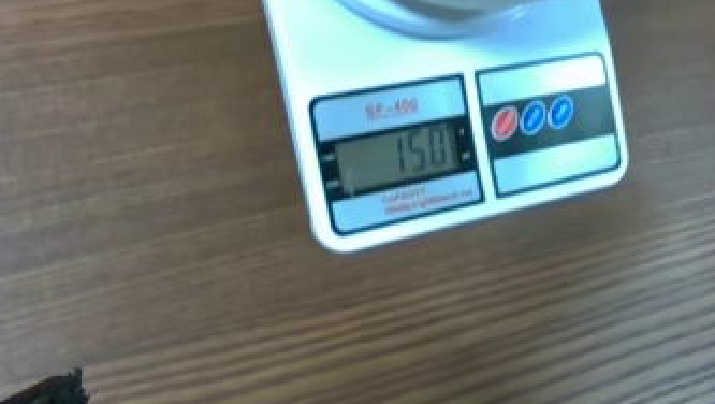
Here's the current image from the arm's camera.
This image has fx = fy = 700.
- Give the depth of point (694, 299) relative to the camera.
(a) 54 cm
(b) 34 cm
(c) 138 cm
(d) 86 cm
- b
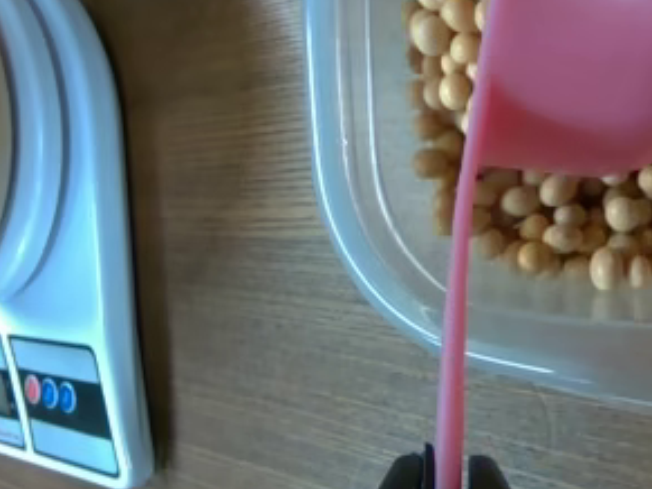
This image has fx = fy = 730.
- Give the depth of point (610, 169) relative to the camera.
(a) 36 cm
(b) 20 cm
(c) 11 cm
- c
